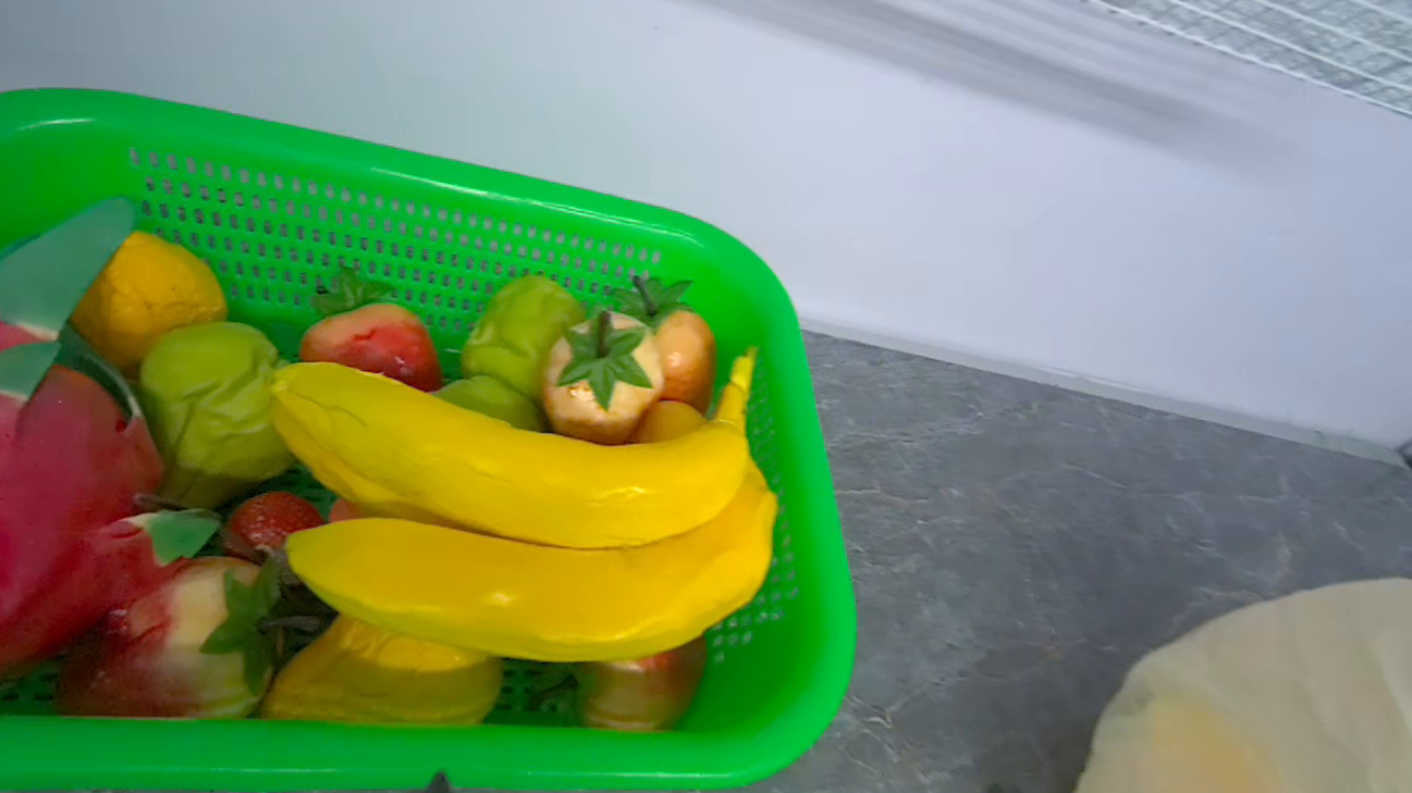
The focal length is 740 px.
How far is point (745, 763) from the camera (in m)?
0.237
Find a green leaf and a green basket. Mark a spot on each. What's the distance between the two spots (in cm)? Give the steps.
Green leaf: at (601, 347), depth ≈ 31.1 cm
Green basket: at (289, 201), depth ≈ 34.9 cm
Gap in the image plane ≈ 16.8 cm
Depth gap = 34.9 − 31.1 = 3.8 cm
Total distance = √(gap in the image plane² + depth gap²) = √(16.8² + 3.8²) = 17.2 cm
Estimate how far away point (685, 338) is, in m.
0.367
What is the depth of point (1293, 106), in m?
0.447
